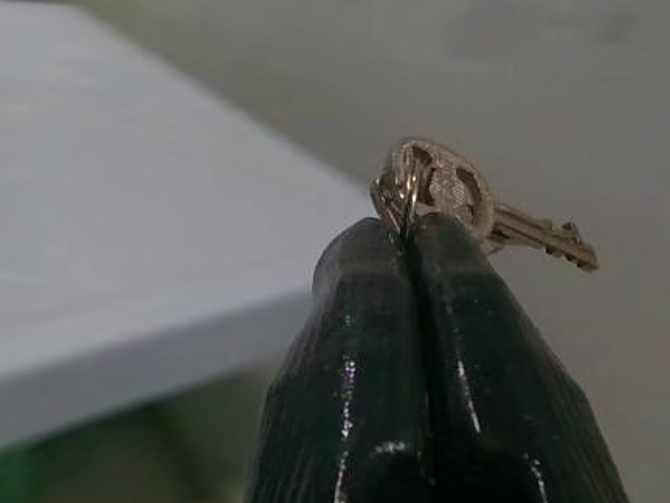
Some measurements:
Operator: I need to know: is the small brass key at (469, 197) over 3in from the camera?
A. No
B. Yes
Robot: B
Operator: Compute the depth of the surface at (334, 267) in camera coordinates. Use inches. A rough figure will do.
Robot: 3in
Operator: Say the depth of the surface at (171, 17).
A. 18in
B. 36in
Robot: B
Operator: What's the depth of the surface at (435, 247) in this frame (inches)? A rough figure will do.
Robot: 3in
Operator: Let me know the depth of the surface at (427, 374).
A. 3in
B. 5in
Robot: A
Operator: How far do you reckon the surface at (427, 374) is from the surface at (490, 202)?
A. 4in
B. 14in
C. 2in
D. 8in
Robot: C
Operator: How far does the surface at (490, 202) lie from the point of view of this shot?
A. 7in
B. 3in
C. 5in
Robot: C
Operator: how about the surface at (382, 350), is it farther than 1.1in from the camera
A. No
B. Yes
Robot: B
